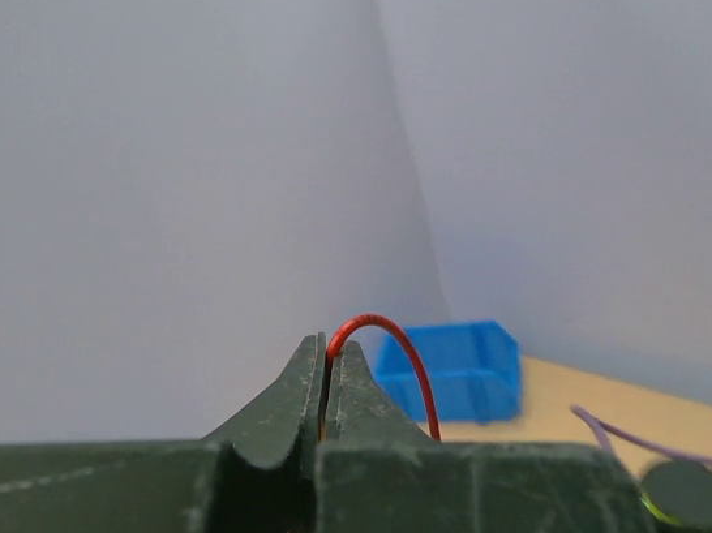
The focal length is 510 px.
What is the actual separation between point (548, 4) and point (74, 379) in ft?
2.572

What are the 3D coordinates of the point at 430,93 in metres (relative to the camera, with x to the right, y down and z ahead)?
(0.129, -0.299, 0.895)

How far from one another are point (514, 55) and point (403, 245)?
1.253ft

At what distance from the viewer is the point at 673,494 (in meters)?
0.340

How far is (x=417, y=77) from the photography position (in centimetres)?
90.1

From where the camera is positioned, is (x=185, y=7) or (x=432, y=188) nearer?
(x=185, y=7)

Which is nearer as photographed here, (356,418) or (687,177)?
(356,418)

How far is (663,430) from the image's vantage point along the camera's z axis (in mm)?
746

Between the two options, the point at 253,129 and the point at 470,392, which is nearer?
the point at 253,129

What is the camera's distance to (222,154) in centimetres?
70.4

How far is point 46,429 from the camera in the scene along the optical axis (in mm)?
590

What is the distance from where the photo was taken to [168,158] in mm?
653

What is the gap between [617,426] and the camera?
77.4cm

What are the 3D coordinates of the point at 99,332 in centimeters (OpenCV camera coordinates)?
(-31.6, 8.2, 62.0)

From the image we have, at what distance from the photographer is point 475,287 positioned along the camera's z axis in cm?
103.2

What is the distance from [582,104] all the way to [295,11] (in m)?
0.435

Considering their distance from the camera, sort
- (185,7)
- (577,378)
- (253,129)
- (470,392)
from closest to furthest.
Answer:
1. (185,7)
2. (253,129)
3. (470,392)
4. (577,378)

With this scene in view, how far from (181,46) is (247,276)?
31.7 cm

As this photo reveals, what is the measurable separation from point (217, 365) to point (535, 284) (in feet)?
1.874

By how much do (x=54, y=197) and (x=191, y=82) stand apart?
0.223 m

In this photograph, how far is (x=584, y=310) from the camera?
34.52 inches

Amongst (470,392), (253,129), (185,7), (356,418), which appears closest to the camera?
(356,418)

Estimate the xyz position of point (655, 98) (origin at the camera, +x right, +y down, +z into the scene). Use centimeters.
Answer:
(38.6, -21.6, 66.4)
